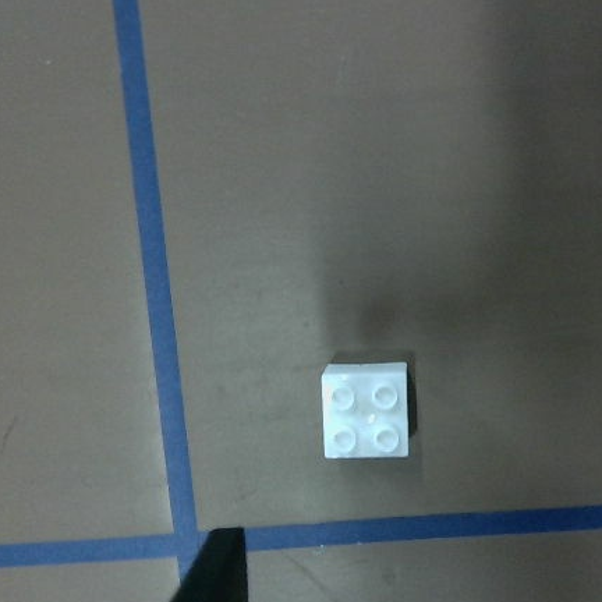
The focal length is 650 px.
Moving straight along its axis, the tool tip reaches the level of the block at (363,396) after 84 millimeters.
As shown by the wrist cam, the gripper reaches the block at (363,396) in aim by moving up.
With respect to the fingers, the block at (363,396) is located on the left.
